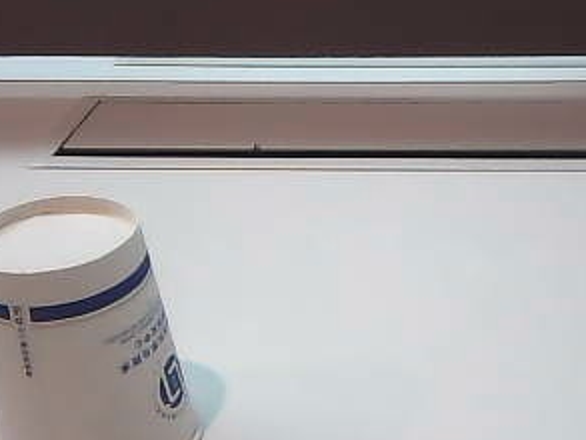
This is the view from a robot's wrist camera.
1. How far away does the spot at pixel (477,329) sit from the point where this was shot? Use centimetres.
That's 38.5 cm.
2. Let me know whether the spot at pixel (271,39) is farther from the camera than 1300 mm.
No.
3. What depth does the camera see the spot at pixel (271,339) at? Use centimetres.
Looks like 38.9 cm.
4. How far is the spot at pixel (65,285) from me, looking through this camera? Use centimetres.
27.9 cm from the camera.
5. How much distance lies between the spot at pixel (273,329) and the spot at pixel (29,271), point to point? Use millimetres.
I'd say 140 mm.
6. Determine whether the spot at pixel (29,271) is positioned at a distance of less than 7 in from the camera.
No.
